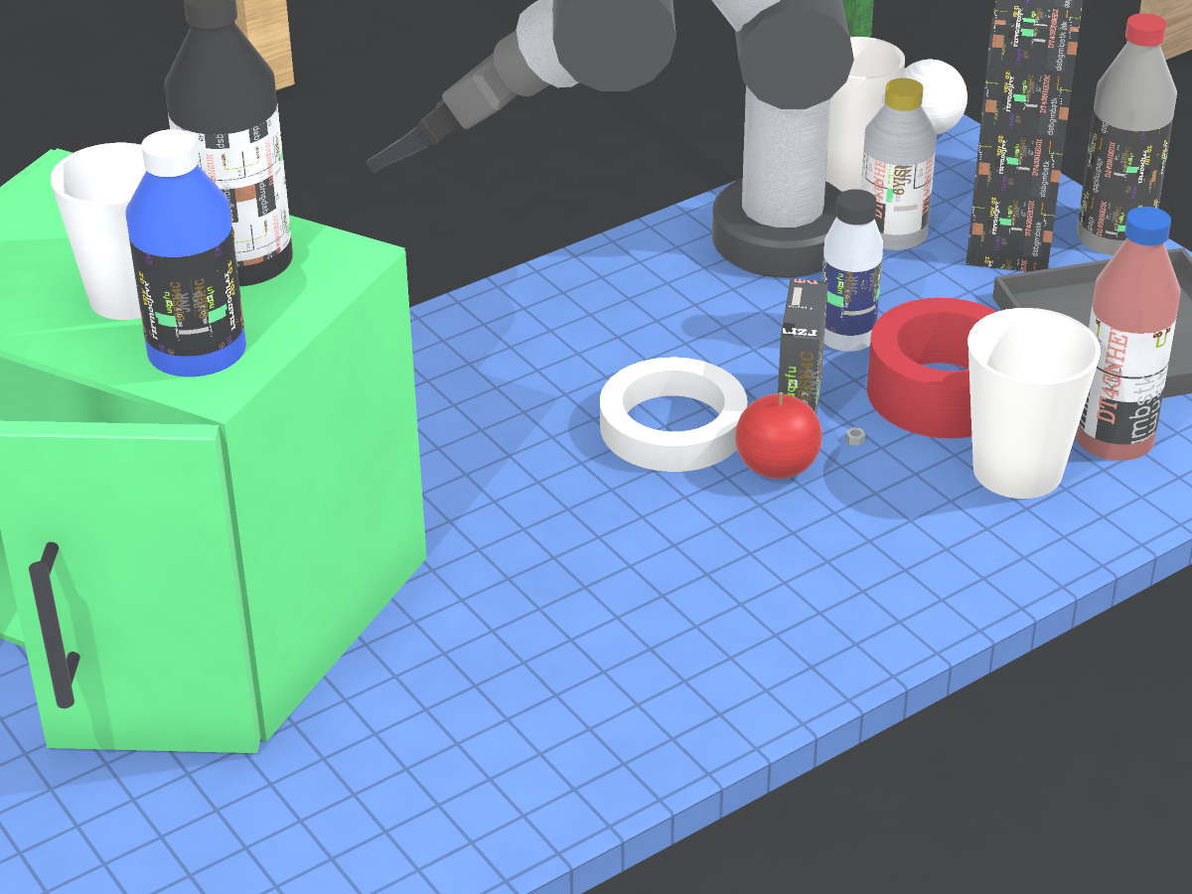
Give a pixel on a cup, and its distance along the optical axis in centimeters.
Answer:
[1027, 412], 163.4 centimeters

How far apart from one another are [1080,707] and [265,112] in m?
1.707

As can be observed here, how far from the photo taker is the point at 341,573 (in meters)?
1.536

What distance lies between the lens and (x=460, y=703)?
153.4cm

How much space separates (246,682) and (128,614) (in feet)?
0.283

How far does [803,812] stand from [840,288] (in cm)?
105.1

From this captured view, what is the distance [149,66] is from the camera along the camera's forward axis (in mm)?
4098

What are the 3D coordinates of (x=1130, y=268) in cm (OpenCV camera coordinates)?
(37.2, -12.4, 164.2)

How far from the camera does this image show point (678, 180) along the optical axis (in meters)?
3.787

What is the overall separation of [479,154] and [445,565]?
7.498ft

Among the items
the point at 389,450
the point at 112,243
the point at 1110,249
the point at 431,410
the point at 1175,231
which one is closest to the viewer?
the point at 112,243

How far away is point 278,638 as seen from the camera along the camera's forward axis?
4.865 ft

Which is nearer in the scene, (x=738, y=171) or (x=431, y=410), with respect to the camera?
(x=431, y=410)

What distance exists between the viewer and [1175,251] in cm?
190.9

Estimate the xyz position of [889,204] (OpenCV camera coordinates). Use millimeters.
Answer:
(239, -198, 1924)

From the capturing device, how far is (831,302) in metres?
1.817

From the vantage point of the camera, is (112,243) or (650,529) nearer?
(112,243)

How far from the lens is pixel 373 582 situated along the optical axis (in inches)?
62.34
